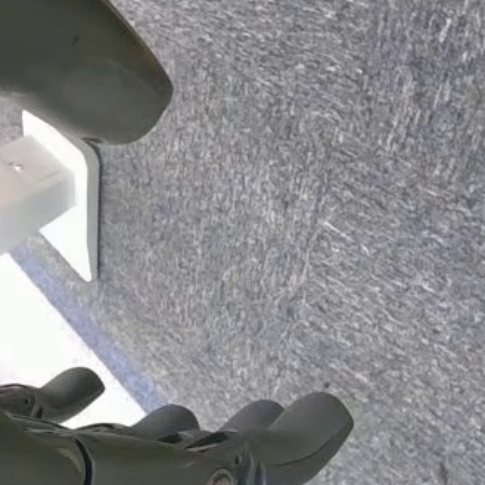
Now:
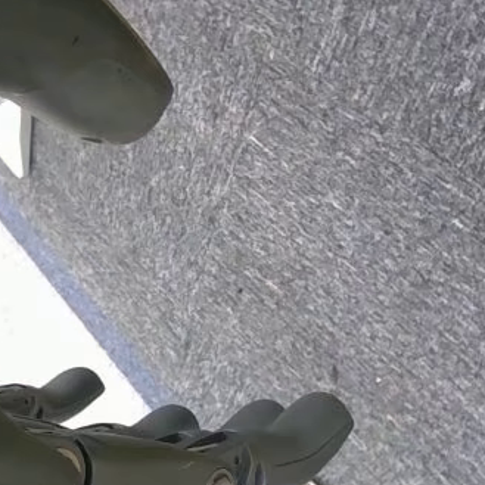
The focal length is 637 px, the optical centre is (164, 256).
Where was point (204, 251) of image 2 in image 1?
[283, 345]
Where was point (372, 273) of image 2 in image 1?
[475, 358]
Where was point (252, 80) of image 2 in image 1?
[322, 165]
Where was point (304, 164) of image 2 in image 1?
[386, 246]
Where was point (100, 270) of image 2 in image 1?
[175, 371]
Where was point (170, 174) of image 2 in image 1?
[242, 268]
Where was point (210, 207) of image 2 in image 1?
[286, 298]
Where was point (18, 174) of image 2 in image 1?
[86, 278]
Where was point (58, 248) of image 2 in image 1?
[129, 350]
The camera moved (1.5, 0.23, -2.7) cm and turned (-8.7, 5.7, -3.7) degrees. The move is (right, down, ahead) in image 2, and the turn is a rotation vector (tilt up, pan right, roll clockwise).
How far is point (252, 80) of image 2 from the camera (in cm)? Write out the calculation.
Match in image 1: (322, 165)
Lens distortion: small
With the camera's turn undone = (322, 165) rotated by (8.7, -5.7, 3.7) degrees = (269, 75)
Disparity in x = 269 - 252 = 17 px
Pixels from centre = 269 - 164 = 105 px
Depth = (focal length * move right - pixels from centre * move ahead) / disparity = (637 * 1.5 - 105 * (-2.7)) / 17 = (955.5 - (-283.5)) / 17 = 1239 / 17 = 72.9 cm
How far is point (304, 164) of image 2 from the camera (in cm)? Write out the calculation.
Match in image 1: (386, 246)
Lens distortion: small
With the camera's turn undone = (386, 246) rotated by (8.7, -5.7, 3.7) degrees = (323, 162)
Disparity in x = 323 - 304 = 19 px
Pixels from centre = 323 - 164 = 159 px
Depth = (focal length * move right - pixels from centre * move ahead) / disparity = (637 * 1.5 - 159 * (-2.7)) / 19 = (955.5 - (-429.3)) / 19 = 1384.8 / 19 = 72.9 cm
